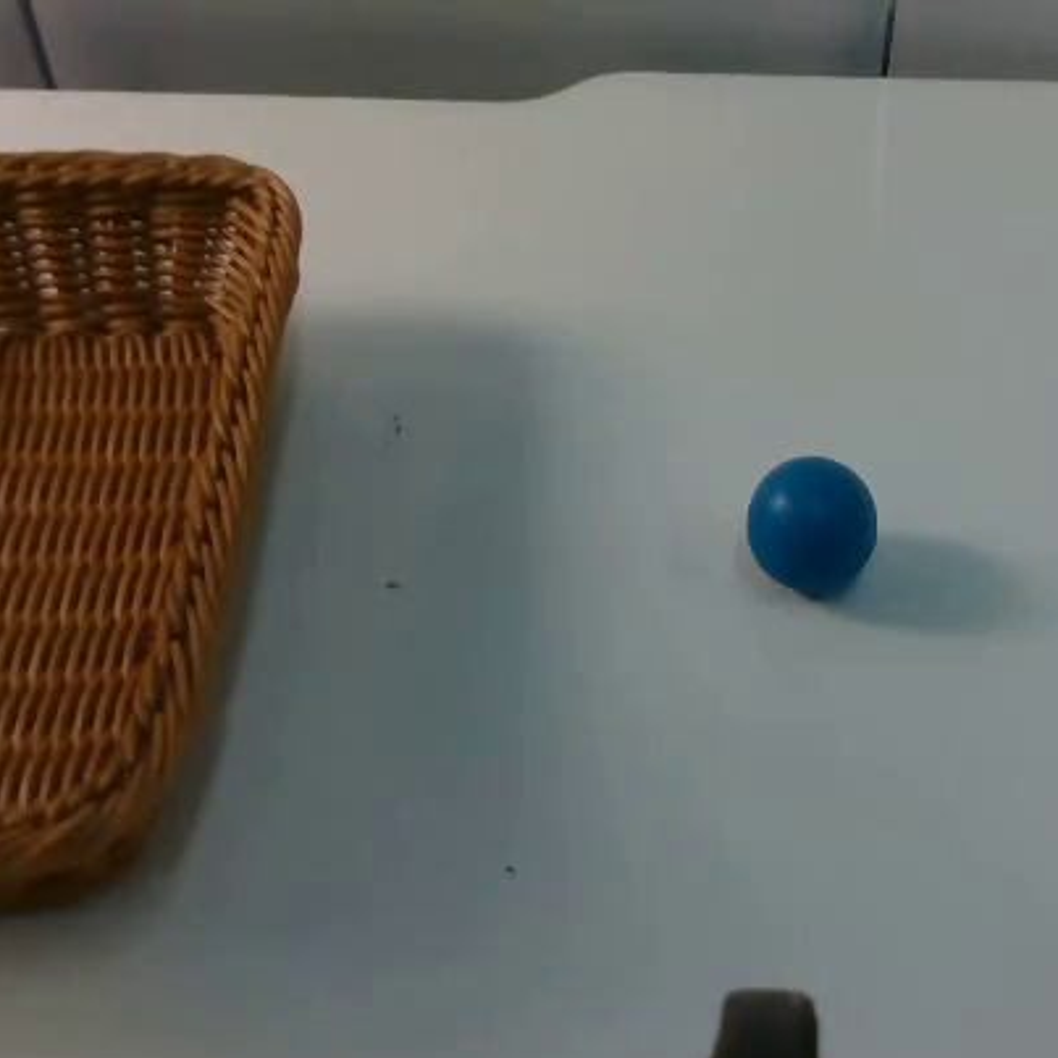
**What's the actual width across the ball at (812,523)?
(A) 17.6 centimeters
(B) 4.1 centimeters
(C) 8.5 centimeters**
B

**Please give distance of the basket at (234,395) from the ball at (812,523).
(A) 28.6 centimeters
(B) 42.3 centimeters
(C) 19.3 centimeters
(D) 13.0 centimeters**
C

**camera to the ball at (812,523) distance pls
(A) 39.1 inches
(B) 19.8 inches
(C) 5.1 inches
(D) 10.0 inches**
B

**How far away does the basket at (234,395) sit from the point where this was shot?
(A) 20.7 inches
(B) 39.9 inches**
A

